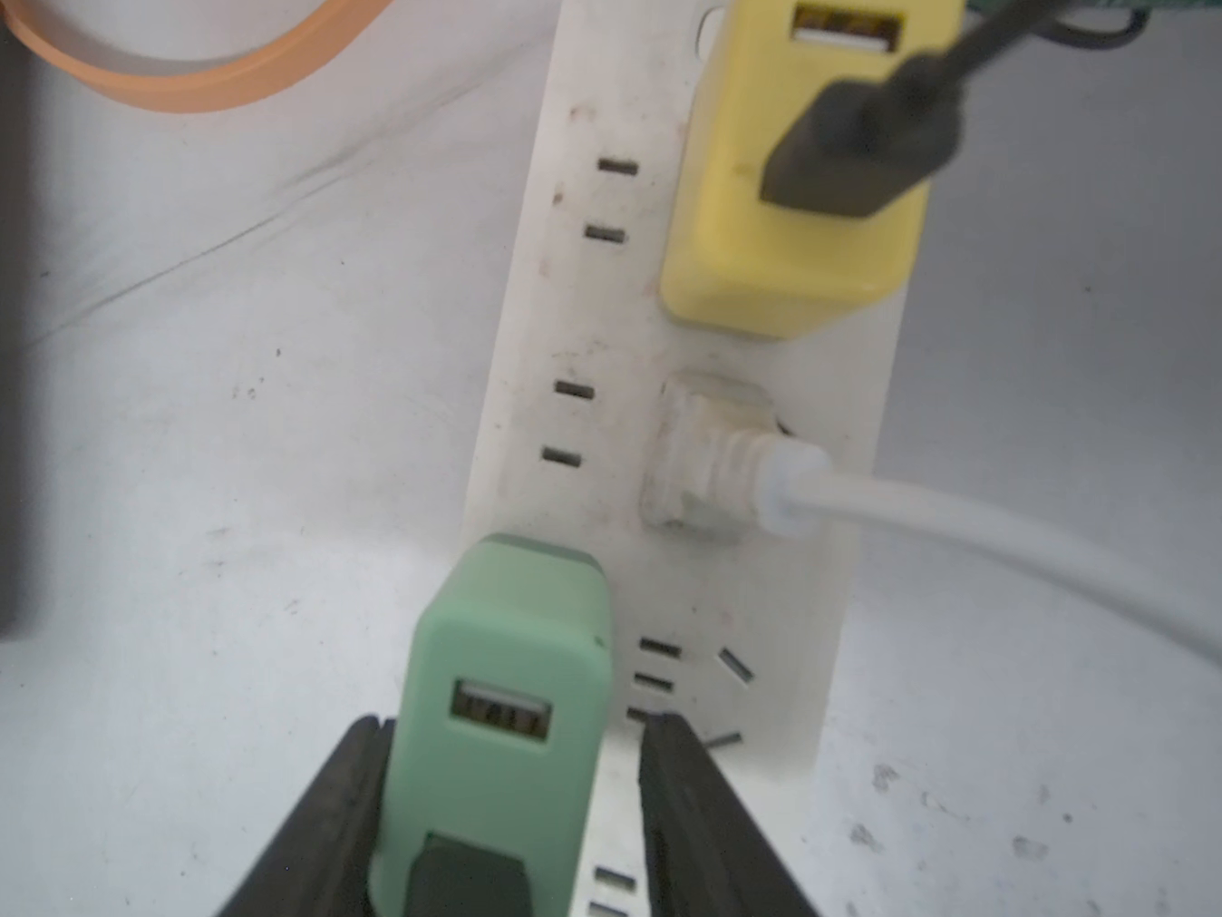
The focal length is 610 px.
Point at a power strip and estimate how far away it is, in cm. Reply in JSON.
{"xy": [728, 612], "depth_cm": 10.5}
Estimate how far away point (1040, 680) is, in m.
0.134
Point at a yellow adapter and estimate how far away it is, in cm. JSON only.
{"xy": [843, 4], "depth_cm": 7.1}
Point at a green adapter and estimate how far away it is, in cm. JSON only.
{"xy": [468, 782], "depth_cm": 7.0}
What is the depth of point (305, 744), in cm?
15.6
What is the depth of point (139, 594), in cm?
16.4
